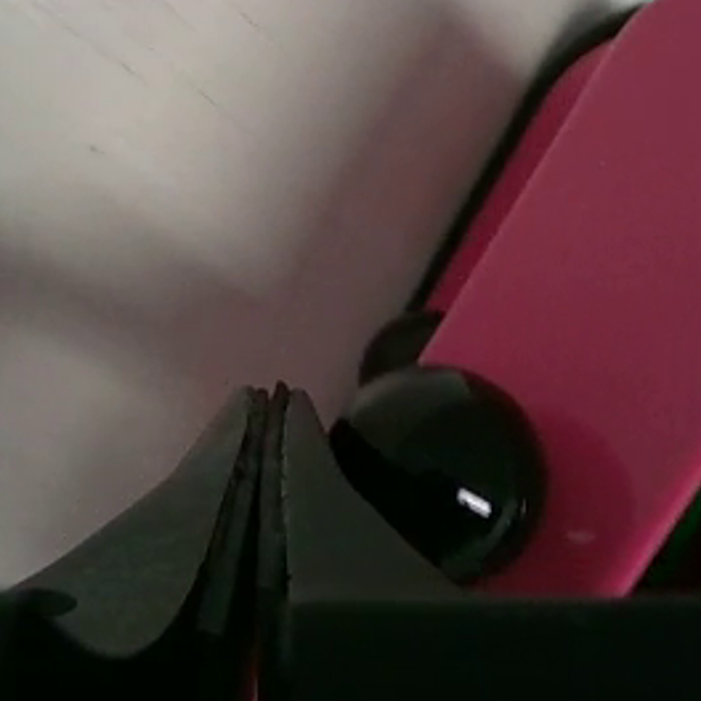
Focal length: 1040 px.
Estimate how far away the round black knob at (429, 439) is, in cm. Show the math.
Real span: about 2.8 cm
Edges: (372, 382), (528, 538)
Span in the image = sqrt((528 - 372)^2 + (538 - 382)^2) = 221 px
Distance = focal length * real span / span in the image = 1040 * 2.8 / 221 = 13.2 cm
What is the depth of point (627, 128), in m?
0.14
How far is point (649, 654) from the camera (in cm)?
3.3
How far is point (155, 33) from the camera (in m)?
0.19
